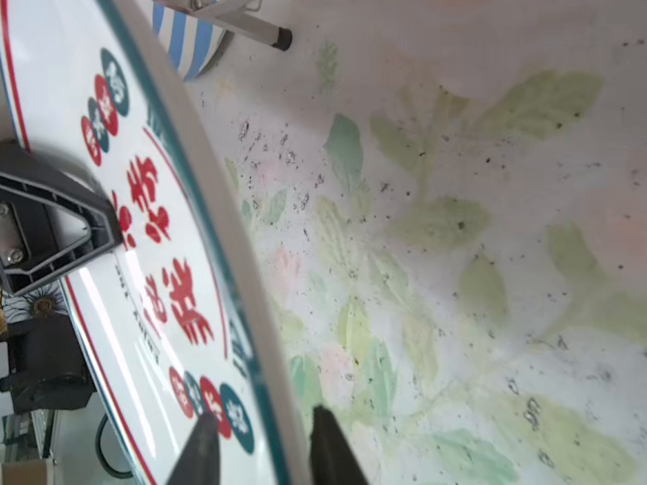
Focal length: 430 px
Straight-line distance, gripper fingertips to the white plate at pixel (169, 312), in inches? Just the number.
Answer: 2.0
